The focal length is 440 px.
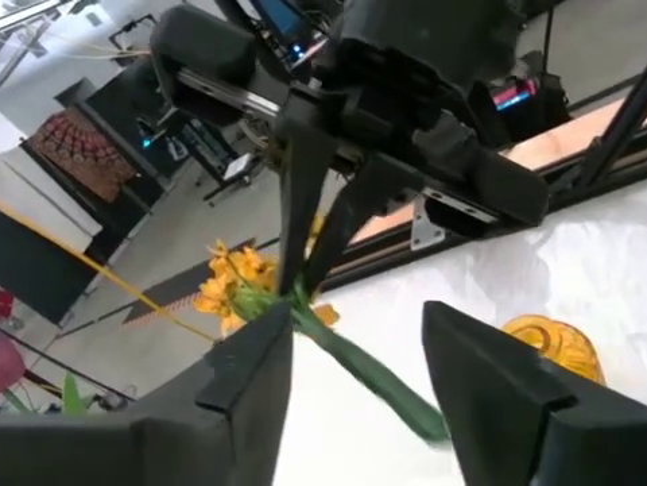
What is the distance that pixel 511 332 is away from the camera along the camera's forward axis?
1.002 feet

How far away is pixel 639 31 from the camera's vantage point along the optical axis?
2.276 meters

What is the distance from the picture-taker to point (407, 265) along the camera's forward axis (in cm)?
60.8

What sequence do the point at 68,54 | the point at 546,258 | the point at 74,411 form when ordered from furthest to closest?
1. the point at 68,54
2. the point at 546,258
3. the point at 74,411

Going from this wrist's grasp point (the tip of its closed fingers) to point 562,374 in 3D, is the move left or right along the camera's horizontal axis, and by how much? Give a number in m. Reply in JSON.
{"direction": "right", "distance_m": 0.026}

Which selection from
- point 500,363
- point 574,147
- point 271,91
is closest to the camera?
point 500,363

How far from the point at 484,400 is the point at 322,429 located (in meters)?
0.451

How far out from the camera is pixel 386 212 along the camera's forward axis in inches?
8.25

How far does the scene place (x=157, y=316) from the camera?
3.605 meters

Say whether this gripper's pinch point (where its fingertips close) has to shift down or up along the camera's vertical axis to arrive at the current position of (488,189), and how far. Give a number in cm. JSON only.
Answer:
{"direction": "up", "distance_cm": 4.4}

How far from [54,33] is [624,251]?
17.849 ft

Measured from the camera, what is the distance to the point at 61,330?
15.500 ft

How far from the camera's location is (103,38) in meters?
4.560

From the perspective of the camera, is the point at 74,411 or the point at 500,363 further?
the point at 74,411

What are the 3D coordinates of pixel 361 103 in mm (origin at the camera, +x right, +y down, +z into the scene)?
(16, -58, 183)

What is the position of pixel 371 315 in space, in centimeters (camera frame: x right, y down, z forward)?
(6.4, 9.6, 58.3)

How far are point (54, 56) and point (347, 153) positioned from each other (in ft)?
17.800

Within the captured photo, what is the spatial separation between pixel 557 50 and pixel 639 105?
270.2 cm

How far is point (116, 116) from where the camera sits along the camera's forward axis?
4.831 metres

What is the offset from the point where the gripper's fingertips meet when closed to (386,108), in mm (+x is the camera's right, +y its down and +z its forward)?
(16, -77, 77)

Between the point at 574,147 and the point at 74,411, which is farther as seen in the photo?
the point at 574,147

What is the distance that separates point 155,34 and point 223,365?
0.155m

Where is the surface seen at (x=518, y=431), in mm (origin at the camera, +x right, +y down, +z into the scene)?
(32, 31, 70)

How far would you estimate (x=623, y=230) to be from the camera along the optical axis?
436mm

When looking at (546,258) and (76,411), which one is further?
(546,258)

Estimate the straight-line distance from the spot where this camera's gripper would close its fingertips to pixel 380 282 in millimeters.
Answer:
515

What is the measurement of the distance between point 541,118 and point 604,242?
1.345 m
